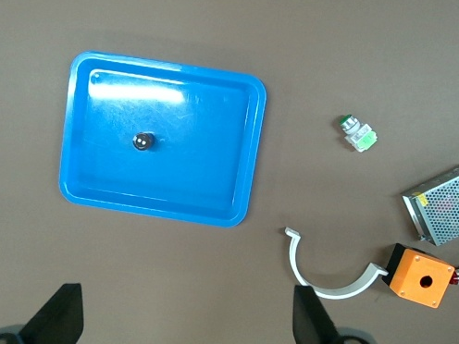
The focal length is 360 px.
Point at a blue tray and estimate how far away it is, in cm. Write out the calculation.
Location: (200, 115)
Edge pixels: (65, 124), (256, 153)
Apparent size = sqrt((256 - 65)^2 + (153 - 124)^2) = 193 px
Actual size ≈ 33.2 cm
Distance = focal length * actual size / apparent size = 360 * 33.2 / 193 = 61.9 cm
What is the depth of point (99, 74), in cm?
62.9
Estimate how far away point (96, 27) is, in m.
0.620
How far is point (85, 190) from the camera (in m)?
0.648
